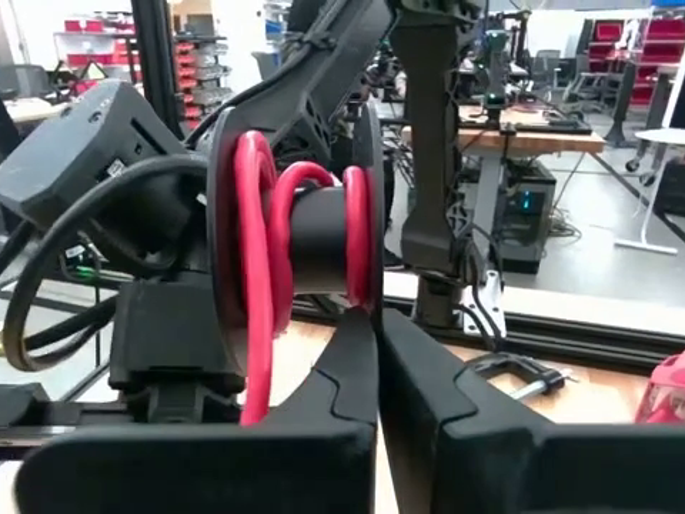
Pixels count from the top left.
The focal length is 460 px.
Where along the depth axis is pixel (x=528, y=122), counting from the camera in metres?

2.1 m

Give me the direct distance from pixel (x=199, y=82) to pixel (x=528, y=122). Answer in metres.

4.2 m

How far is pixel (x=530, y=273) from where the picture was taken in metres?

2.6 m

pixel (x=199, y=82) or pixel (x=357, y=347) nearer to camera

pixel (x=357, y=347)

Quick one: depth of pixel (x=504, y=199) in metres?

2.4 m

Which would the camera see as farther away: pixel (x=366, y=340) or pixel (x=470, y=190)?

pixel (x=470, y=190)

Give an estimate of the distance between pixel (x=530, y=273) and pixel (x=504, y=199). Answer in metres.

0.5 m

